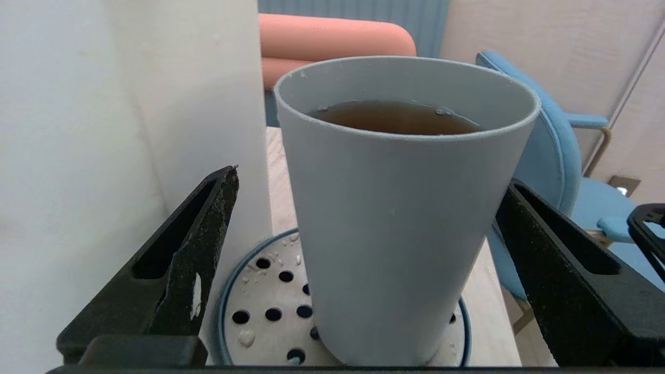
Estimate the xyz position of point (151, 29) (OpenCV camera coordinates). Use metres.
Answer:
(-0.055, -0.049, 0.103)

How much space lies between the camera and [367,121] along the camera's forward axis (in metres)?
0.145

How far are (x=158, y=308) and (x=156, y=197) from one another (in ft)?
0.183

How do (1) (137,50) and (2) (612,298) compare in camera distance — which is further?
(1) (137,50)

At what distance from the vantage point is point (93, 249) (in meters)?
0.110

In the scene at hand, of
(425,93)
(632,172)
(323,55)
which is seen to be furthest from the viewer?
(632,172)

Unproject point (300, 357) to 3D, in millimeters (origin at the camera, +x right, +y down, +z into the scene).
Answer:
(-15, 79, 159)

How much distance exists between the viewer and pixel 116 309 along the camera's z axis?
0.240ft

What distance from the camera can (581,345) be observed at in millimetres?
79

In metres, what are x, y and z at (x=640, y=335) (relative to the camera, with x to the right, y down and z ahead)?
(0.061, 0.029, 0.067)

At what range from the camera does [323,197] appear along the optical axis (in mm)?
103

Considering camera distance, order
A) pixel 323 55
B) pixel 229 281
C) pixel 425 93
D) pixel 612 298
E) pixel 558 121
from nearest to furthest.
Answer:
pixel 612 298 → pixel 425 93 → pixel 229 281 → pixel 558 121 → pixel 323 55

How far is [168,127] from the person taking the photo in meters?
0.118

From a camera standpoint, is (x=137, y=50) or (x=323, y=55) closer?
(x=137, y=50)

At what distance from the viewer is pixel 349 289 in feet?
0.394

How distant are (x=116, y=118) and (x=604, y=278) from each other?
137 mm

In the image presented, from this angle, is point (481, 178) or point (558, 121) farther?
point (558, 121)

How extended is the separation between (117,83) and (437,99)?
4.57 inches

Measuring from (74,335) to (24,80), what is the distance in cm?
6.1

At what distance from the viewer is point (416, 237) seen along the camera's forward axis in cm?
10.0

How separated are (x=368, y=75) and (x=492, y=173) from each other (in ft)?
0.237

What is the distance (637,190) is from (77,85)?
1583mm

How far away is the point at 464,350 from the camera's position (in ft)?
0.525
